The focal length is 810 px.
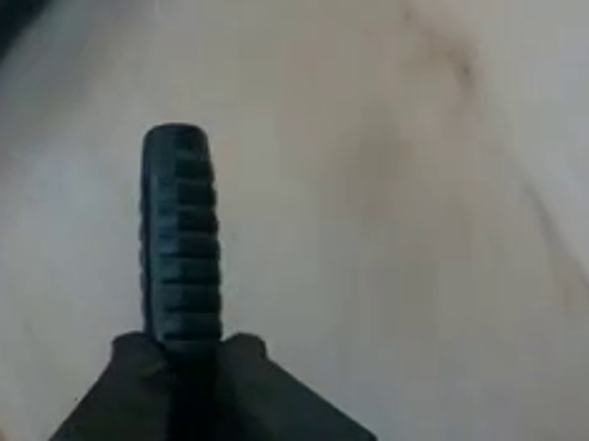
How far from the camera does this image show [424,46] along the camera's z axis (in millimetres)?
139

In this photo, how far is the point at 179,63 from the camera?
5.31 inches

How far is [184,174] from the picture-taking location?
0.110m

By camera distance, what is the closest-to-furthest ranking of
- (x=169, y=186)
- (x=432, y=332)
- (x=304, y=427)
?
1. (x=304, y=427)
2. (x=169, y=186)
3. (x=432, y=332)

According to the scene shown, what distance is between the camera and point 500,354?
130 mm

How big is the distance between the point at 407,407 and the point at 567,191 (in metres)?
0.042

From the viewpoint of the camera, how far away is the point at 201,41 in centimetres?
13.6

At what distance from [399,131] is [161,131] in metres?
0.042

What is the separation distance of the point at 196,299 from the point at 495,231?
5.2 cm

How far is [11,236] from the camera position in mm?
126

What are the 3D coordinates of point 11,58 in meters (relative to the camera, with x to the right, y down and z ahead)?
(-0.048, -0.028, 0.132)

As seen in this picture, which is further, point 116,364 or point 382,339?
point 382,339

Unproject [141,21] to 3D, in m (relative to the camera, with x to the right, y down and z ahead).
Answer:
(-0.026, -0.034, 0.136)

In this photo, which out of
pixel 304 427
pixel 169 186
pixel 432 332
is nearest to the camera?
pixel 304 427

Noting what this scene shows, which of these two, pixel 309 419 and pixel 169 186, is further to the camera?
pixel 169 186

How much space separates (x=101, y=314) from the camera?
12.5 cm

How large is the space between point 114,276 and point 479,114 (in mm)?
63

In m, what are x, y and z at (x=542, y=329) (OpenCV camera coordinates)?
(0.036, 0.016, 0.131)

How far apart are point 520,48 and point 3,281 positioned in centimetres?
9.1

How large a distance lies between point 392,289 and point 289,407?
4.9cm

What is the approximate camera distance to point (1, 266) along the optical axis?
0.411 ft

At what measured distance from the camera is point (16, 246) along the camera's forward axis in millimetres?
126

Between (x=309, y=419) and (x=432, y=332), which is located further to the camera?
(x=432, y=332)
